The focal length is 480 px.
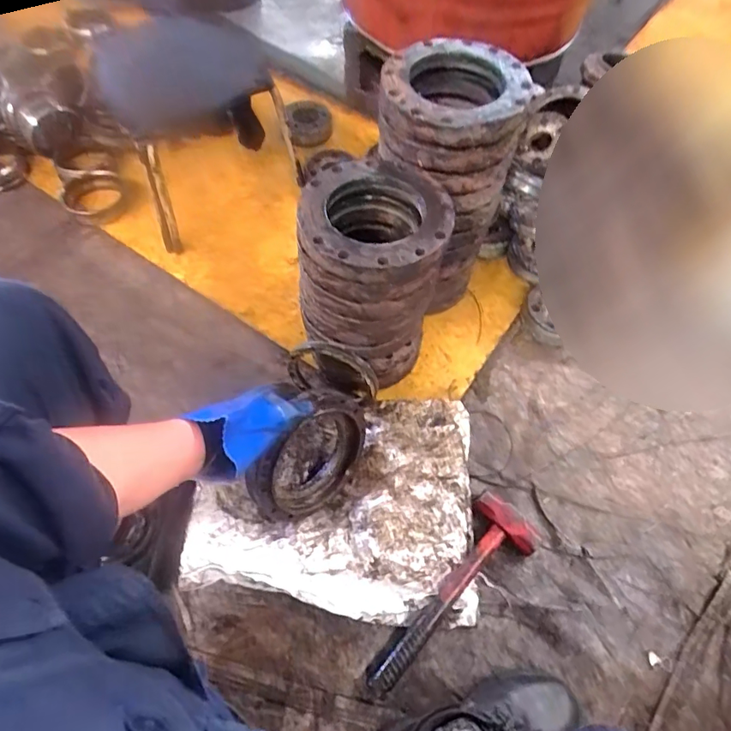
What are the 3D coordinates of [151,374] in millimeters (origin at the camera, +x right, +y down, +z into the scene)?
(-396, 17, 895)

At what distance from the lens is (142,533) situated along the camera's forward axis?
664 mm

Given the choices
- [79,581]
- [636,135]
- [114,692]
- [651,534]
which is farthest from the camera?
[636,135]

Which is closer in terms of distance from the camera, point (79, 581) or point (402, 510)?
point (79, 581)

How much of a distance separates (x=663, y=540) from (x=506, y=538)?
253mm

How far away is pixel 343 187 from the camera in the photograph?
651 mm

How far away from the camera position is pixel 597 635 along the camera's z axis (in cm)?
68.7

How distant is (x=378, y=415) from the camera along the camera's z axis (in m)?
0.82

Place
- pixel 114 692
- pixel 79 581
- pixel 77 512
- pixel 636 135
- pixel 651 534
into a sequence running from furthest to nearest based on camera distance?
pixel 636 135
pixel 651 534
pixel 79 581
pixel 77 512
pixel 114 692

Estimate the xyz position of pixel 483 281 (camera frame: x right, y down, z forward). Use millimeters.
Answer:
(238, -169, 969)

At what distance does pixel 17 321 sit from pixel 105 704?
29.3cm

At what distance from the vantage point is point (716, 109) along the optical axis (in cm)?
116.9

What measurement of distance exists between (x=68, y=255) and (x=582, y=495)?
3.854 ft

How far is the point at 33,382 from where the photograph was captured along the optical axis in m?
0.39

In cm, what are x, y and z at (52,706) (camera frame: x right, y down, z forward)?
(-14.7, 16.0, 22.9)

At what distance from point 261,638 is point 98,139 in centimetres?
134.7

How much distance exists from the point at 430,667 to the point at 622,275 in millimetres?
758

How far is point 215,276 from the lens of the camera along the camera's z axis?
1.04 metres

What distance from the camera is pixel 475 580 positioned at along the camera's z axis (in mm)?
720

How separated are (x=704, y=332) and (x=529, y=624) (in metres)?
0.62

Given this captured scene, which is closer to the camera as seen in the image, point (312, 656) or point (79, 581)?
point (79, 581)

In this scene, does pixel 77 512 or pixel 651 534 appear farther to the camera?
pixel 651 534

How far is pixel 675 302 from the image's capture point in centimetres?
91.2
